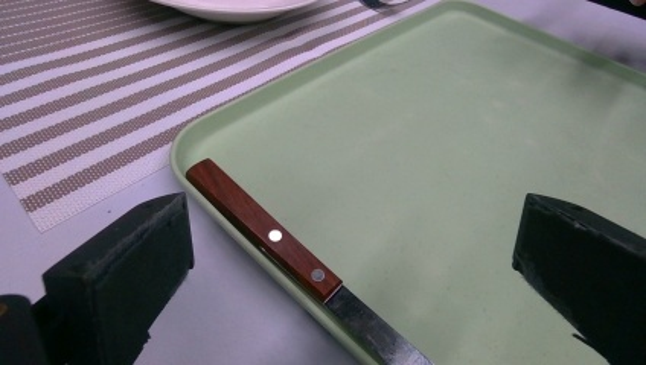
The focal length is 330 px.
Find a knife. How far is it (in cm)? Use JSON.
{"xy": [390, 350], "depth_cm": 13.5}
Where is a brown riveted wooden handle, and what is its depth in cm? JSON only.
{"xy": [250, 218], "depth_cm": 16.3}
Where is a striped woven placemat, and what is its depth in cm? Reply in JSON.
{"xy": [119, 67], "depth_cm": 24.2}
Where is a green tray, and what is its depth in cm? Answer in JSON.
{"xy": [390, 148], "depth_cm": 22.0}
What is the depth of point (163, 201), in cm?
8.0
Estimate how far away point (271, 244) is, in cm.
15.5
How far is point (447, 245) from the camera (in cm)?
17.7
